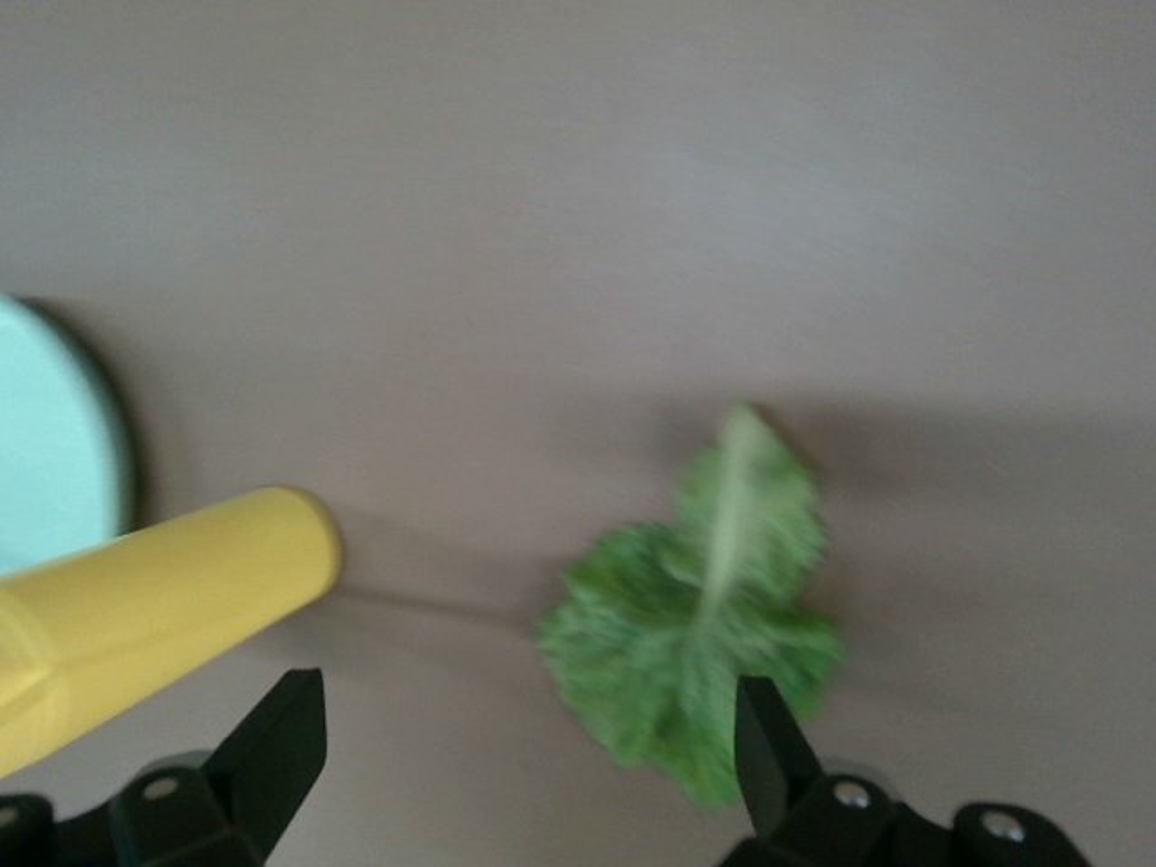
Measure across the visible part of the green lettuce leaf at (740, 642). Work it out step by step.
True span ≈ 10.8 cm
Opposite edges: (627, 527), (810, 712)
Span in pixels = √((810 − 627)² + (712 − 527)²) = 260 px
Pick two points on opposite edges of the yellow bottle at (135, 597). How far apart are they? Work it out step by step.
True span ≈ 5.8 cm
Opposite edges: (105, 544), (181, 675)
Span in pixels = √((181 − 105)² + (675 − 544)²) = 151 px
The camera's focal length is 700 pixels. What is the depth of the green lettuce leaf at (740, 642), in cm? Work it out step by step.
Depth = focal length × true span / span in pixels = 700 × 10.8 / 260 = 29.1 cm
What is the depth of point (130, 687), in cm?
24.8
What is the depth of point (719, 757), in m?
0.289
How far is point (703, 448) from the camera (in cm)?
28.3
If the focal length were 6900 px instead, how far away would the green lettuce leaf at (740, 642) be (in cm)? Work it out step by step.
Depth = focal length × true span / span in pixels = 6900 × 10.8 / 260 = 286.6 cm
